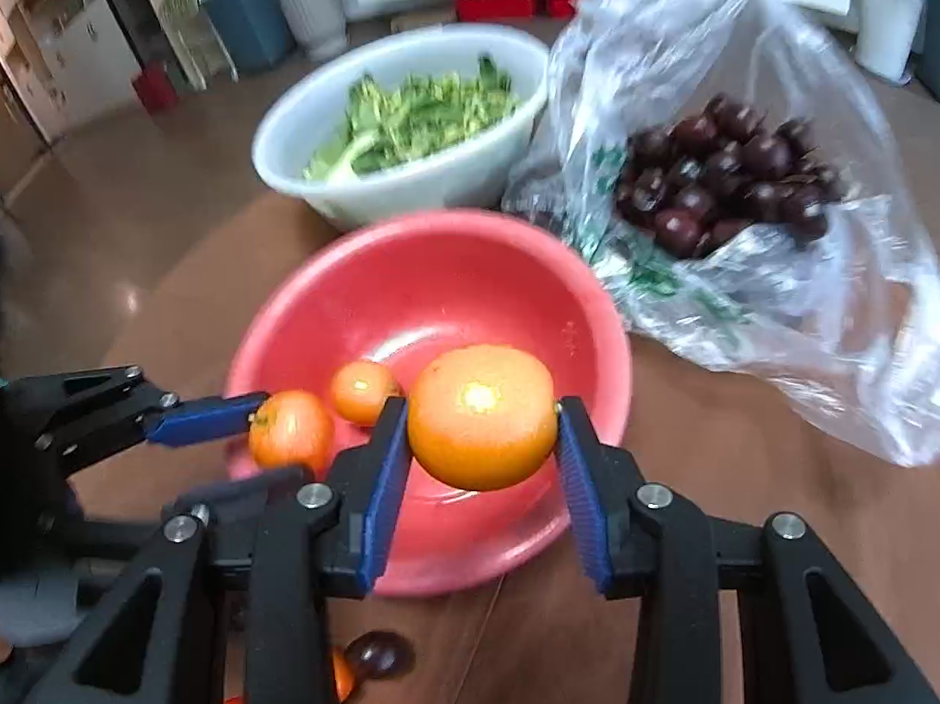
Q: Moving the smooth round orange @ (482, 407) so it sits at the small dark red oval fruit @ (377, 655): farther from the camera, or closer to the camera?
A: farther
Q: Measured from the camera, is the small dark red oval fruit @ (377, 655) closer or farther than the red bowl @ (414, 287)?
A: closer
Q: If the fingers spread to 2 cm, is the smooth round orange @ (482, 407) too wide for them? Yes or no?
A: yes
